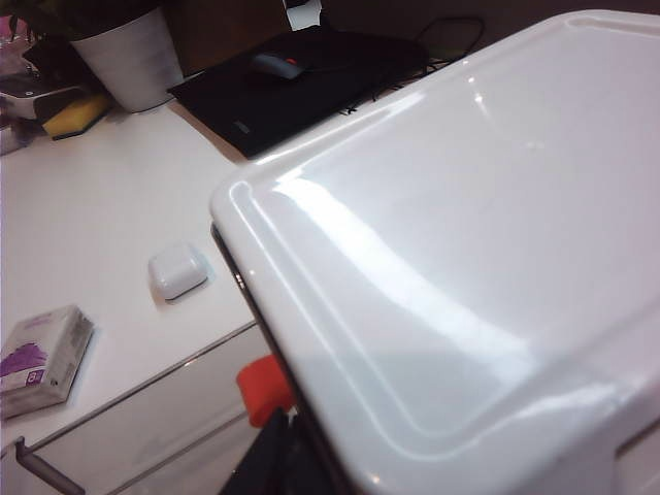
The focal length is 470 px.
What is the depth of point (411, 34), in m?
0.624
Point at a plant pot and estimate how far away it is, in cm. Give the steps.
Pixel: (131, 57)
Edges: (100, 79), (174, 50)
Apparent size = √((174 − 100)² + (79 − 50)²) = 79 px
True size ≈ 13.2 cm
Distance = focal length × true size / apparent size = 470 × 13.2 / 79 = 78.5 cm
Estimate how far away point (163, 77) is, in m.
0.810
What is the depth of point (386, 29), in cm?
67.0
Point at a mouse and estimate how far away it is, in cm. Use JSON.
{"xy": [275, 64], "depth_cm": 64.5}
